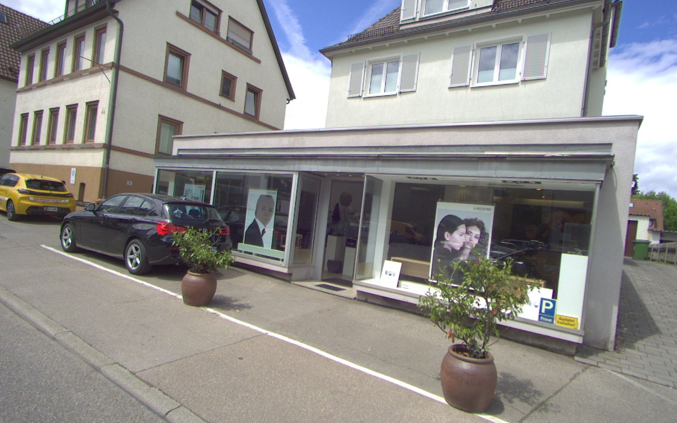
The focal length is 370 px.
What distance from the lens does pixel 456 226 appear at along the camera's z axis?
5.88 meters

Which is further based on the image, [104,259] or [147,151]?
[147,151]

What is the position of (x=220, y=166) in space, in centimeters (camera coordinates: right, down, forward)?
(-277, -102, 871)

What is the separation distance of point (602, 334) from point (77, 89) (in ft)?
61.5

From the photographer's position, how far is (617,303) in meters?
4.93

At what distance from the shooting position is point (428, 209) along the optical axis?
12476 mm

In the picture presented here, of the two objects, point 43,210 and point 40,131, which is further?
point 40,131

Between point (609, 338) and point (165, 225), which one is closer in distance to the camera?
point (609, 338)

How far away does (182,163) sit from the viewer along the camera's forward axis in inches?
379

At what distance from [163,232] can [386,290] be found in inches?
156

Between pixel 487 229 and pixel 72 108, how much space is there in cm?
1711

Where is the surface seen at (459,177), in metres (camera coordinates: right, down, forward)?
(1.83, -0.50, 5.58)

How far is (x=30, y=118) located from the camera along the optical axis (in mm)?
18085

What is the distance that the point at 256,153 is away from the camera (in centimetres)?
912

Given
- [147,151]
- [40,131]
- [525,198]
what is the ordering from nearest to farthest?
[525,198]
[147,151]
[40,131]

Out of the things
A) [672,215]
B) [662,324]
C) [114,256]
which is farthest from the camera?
[672,215]

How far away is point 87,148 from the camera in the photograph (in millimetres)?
14242

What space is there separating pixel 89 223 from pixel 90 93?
9.58 m

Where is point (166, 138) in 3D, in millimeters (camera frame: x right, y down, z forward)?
(-7344, -2988, 15924)

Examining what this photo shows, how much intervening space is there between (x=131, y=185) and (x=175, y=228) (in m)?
9.66

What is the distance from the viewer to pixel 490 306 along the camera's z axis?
5.51 m

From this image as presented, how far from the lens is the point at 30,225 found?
38.1 ft

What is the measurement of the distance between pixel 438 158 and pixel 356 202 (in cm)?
611
